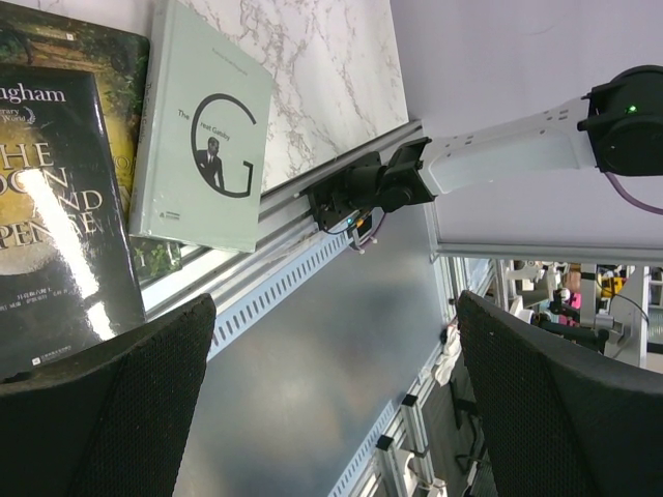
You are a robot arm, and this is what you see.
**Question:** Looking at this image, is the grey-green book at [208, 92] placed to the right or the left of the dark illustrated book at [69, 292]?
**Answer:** right

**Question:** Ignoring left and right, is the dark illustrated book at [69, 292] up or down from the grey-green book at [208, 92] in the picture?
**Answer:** down

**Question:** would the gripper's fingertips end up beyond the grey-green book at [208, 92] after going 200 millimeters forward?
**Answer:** no

